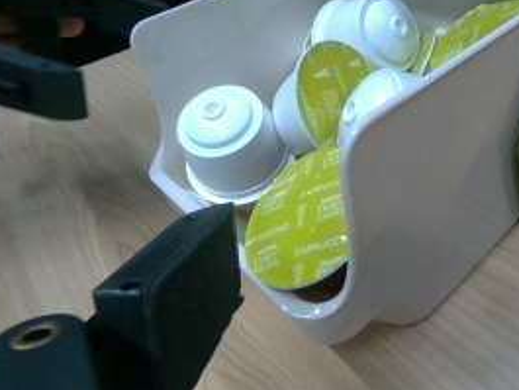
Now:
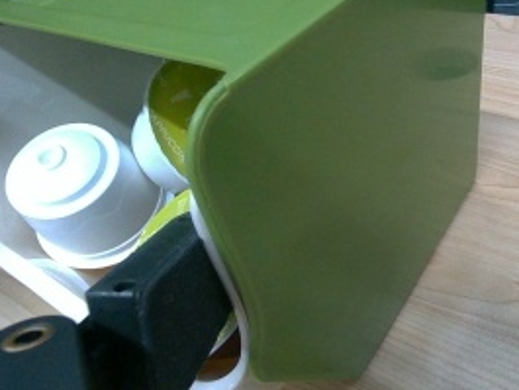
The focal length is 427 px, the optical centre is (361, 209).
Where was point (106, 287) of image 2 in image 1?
on the gripper
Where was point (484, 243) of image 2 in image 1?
out of view
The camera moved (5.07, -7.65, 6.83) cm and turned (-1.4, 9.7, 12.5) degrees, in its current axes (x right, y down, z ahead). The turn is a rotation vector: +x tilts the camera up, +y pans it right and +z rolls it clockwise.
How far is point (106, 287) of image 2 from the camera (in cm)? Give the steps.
In image 1: it moves with the camera, so can't triangulate
Depth by eye: about 6.2 cm
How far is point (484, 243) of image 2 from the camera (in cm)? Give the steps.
In image 1: out of view, so can't triangulate
Depth by eye: about 19.7 cm
